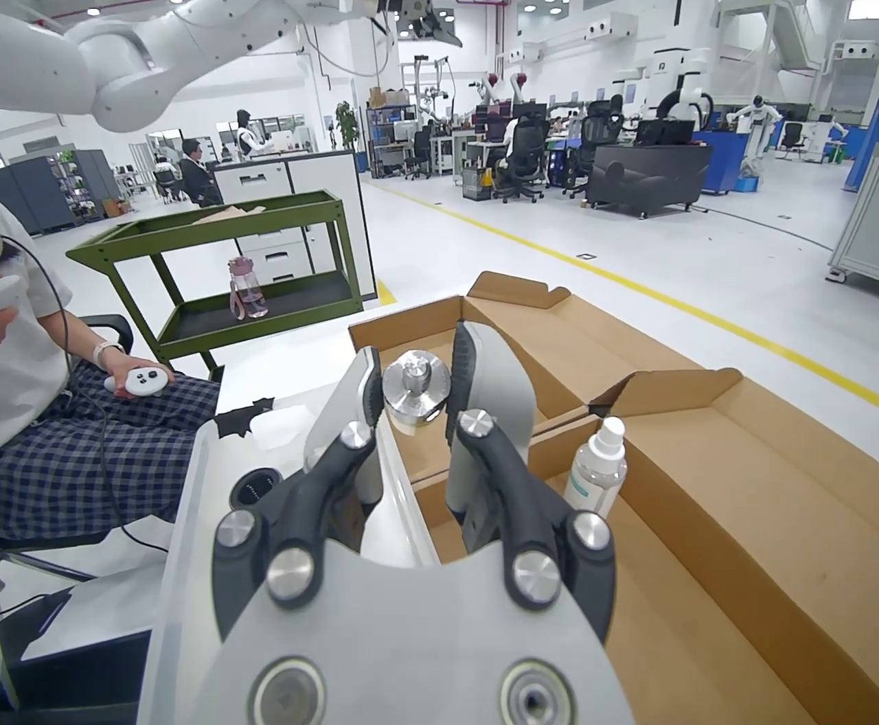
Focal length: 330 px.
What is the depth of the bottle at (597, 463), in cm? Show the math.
Real span ≈ 4.0 cm
Edges: (575, 456), (626, 473)
Span in the image = sqrt((626 - 575)^2 + (473 - 456)^2) = 54 px
Distance = focal length * real span / span in the image = 330 * 4.0 / 54 = 24.4 cm
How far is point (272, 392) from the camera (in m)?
0.54
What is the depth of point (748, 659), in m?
0.21
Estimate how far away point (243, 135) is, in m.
4.85
